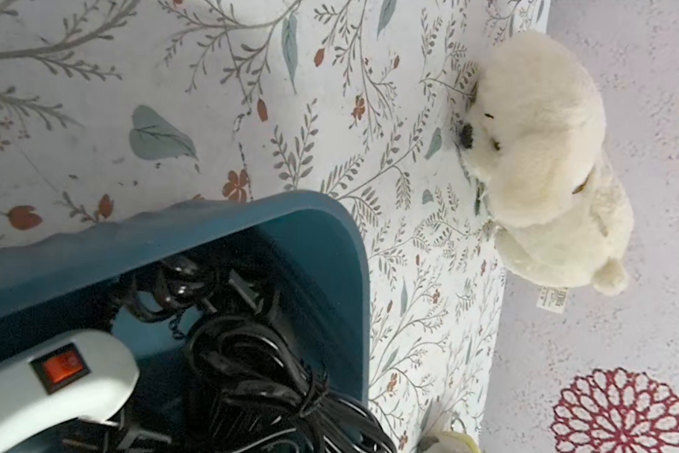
Judging from the image, the plush toy near (532, 132) is about 21.6 centimeters long.
